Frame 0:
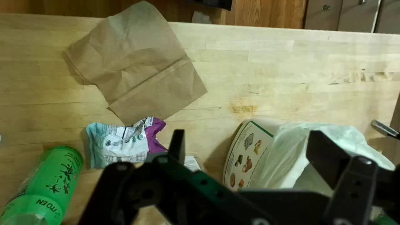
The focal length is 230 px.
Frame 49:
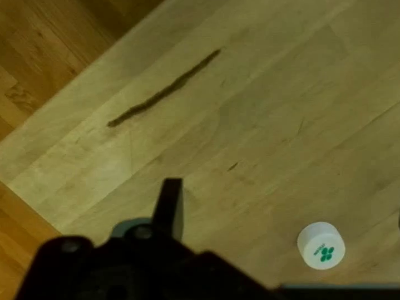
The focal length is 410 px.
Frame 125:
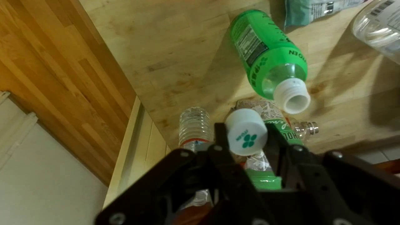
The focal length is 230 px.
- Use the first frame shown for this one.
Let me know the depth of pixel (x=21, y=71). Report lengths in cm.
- 35.9cm
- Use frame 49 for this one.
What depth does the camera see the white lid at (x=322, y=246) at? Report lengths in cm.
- 27.5cm
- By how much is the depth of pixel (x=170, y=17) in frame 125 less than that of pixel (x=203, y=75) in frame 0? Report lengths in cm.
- 9.1cm
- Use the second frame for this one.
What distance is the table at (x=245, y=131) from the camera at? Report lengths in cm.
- 25.9cm
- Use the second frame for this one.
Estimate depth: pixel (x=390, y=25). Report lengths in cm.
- 23.7cm
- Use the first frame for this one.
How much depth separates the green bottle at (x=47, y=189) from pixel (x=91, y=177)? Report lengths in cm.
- 15.1cm
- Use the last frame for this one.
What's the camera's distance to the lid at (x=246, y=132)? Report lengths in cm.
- 15.7cm
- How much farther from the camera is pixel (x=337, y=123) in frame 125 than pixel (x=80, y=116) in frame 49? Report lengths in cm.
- 27.2cm
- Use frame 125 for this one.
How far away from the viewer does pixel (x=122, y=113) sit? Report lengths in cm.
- 155.7cm
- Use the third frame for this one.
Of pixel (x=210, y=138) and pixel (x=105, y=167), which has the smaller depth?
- Pixel (x=210, y=138)
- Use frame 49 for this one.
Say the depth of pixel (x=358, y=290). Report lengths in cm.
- 9.4cm
